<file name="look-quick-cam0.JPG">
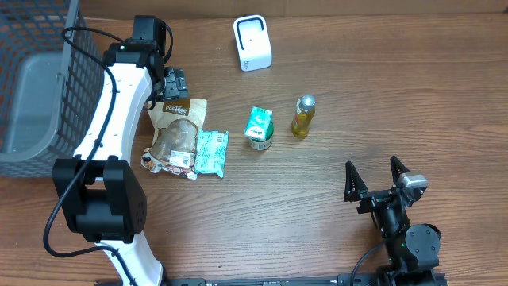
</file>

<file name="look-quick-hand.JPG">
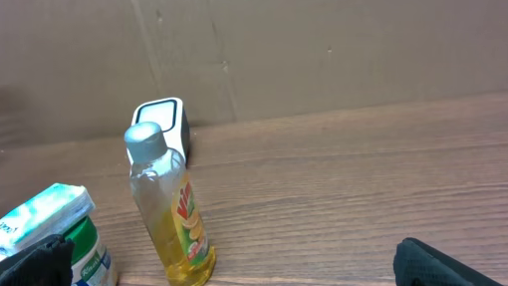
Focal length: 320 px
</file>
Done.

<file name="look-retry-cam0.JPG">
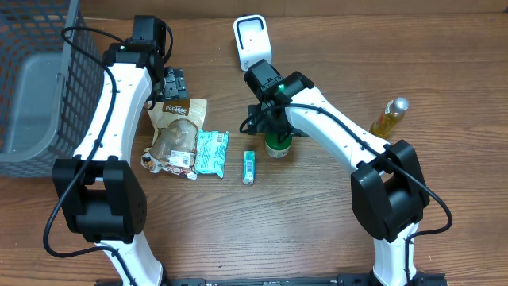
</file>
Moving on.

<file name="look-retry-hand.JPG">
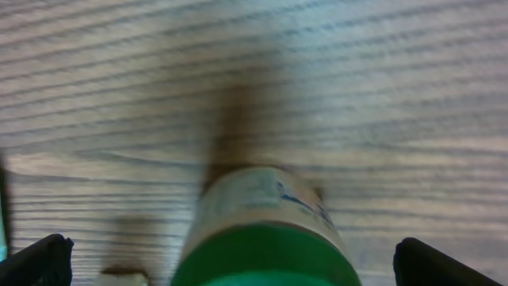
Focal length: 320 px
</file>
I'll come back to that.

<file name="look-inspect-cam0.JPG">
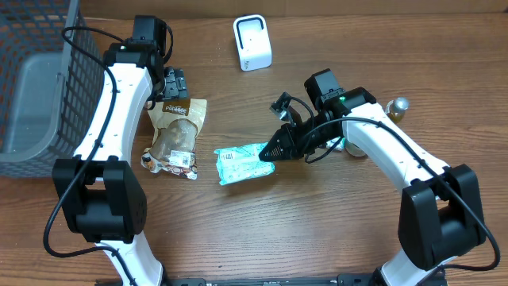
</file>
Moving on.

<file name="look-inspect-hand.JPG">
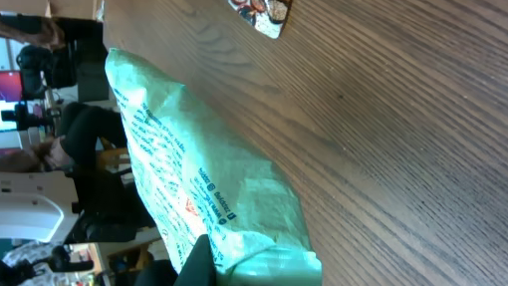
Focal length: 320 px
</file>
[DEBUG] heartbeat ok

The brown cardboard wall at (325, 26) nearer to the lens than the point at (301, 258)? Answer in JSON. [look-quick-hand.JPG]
{"result": false}

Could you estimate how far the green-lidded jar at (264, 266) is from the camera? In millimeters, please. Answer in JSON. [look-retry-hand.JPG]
{"result_mm": 83}

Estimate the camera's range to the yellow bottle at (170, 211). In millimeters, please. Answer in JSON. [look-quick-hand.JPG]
{"result_mm": 276}

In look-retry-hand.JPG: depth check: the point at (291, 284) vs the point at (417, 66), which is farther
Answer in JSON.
{"result": "point at (417, 66)"}

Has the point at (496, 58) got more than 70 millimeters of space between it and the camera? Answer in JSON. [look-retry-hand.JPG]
{"result": true}

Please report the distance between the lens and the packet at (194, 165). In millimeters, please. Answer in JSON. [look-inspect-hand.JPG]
{"result_mm": 95}

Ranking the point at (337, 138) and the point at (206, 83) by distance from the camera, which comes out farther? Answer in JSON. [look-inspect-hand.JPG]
{"result": "point at (206, 83)"}

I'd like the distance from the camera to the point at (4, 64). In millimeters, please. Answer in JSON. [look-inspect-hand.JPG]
{"result_mm": 3616}

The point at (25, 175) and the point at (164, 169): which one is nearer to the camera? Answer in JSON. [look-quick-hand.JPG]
{"result": "point at (164, 169)"}

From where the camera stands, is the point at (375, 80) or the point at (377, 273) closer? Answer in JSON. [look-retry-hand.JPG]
{"result": "point at (375, 80)"}

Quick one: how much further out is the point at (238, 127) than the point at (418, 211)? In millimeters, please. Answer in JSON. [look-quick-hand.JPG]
{"result_mm": 277}

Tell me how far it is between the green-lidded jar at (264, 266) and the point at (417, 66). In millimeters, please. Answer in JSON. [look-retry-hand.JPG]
{"result_mm": 121}

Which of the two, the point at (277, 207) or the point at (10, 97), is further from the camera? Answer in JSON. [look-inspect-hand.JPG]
{"result": "point at (10, 97)"}

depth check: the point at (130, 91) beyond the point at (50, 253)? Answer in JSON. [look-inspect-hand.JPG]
{"result": false}

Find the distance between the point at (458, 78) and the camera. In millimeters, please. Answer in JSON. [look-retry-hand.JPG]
{"result_mm": 154}

